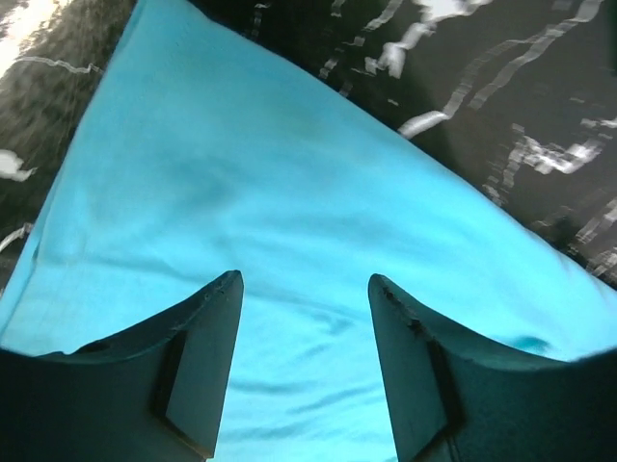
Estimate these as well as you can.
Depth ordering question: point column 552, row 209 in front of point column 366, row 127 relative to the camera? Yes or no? No
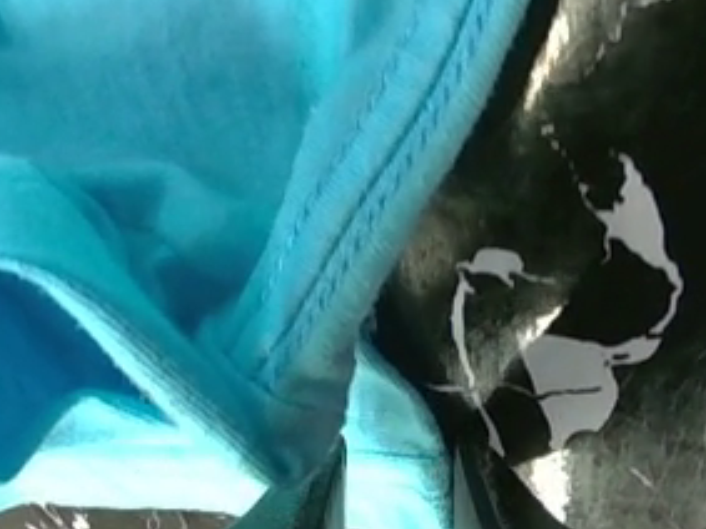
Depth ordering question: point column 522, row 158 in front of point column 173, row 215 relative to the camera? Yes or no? Yes
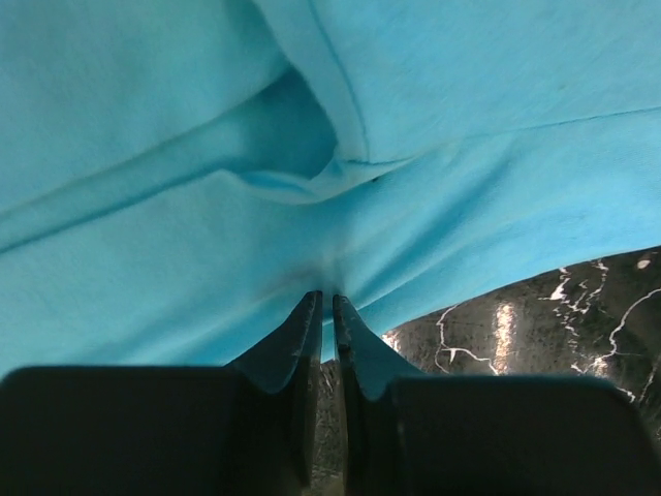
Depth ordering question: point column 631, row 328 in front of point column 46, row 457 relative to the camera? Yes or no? No
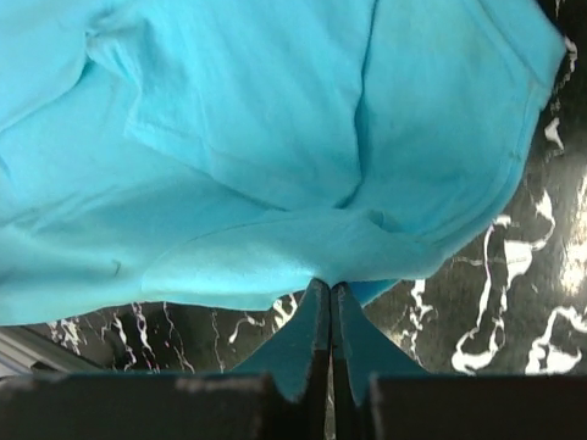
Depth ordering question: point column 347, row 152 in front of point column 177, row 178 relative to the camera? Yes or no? Yes
